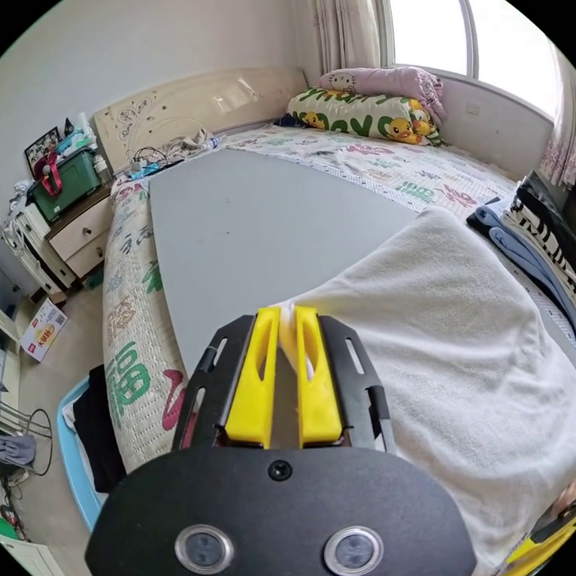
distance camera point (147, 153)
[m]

approximately 1.26 m

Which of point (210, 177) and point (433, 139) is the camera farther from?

point (433, 139)

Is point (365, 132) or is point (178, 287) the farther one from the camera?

point (365, 132)

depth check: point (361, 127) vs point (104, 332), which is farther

point (361, 127)

